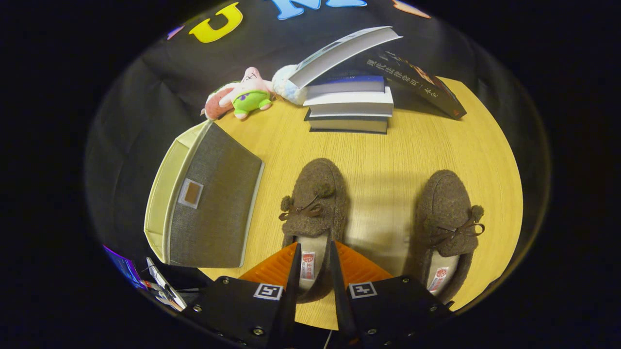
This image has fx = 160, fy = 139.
[request] Is the storage box at x=208, y=203 farther from the camera than the surface at x=377, y=149, or is it the other way around?
[reply] surface at x=377, y=149
[request] Estimate the camera's range to the surface at x=416, y=113. In inches, please.
[reply] 10.8
[request] Please tell me the depth of the surface at x=279, y=273 as seen from the camera. In inches, please.
[reply] 3.5
[request] Camera-to-surface at x=322, y=91 range? In inches, please.
[reply] 10.3
[request] From the camera's point of view, is the surface at x=380, y=277 more than 1.5 in away? Return a boolean.
[reply] True
[request] Let me check the distance from the storage box at x=208, y=203 to the surface at x=359, y=65. In inches, please.
[reply] 14.4
